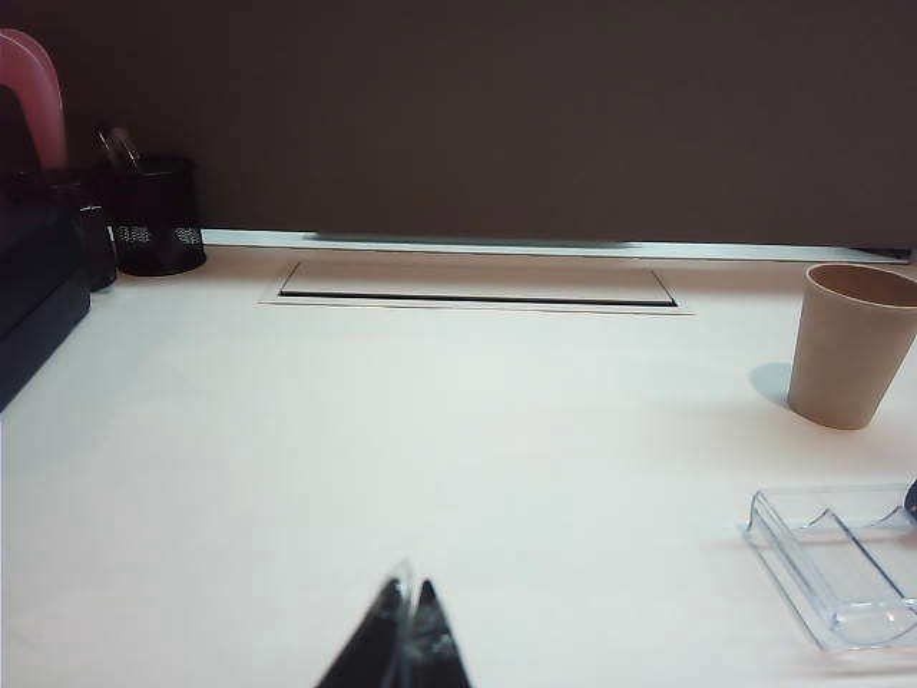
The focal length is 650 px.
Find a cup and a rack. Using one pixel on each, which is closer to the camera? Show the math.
Cup: at (853, 344), depth ≈ 39.2 cm
Rack: at (838, 564), depth ≈ 31.6 cm
Depths: 31.6 < 39.2
Closer to the camera: rack
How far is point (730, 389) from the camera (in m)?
0.468
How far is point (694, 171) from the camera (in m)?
0.667
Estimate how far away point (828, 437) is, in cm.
41.7
